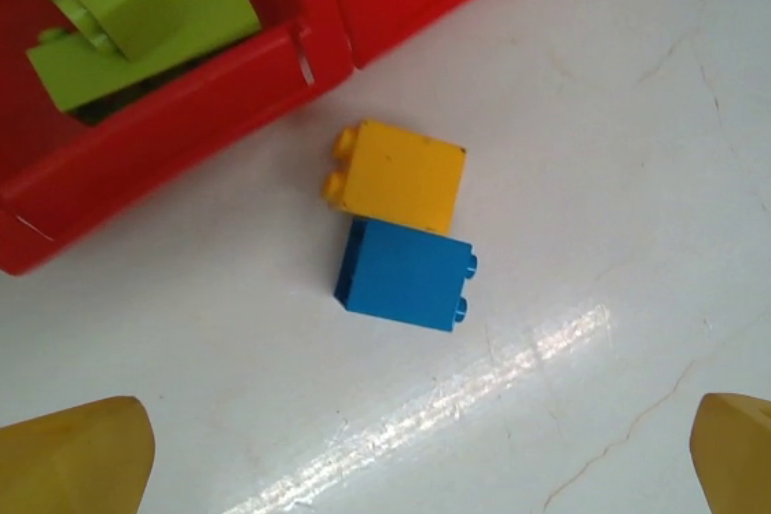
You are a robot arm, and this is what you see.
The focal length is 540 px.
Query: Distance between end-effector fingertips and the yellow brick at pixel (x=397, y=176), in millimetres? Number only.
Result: 102
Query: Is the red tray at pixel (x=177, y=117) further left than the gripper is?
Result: Yes.
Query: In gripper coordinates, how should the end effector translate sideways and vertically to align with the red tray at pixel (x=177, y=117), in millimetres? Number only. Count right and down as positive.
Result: -69, -32
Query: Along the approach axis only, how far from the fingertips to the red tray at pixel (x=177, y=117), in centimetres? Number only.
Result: 8.3
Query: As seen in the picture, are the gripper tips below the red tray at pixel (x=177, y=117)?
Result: Yes.
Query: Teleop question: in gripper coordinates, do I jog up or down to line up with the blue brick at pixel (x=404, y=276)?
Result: down
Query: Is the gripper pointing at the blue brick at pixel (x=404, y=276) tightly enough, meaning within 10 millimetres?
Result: No.
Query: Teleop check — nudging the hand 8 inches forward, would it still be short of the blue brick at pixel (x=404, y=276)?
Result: No.
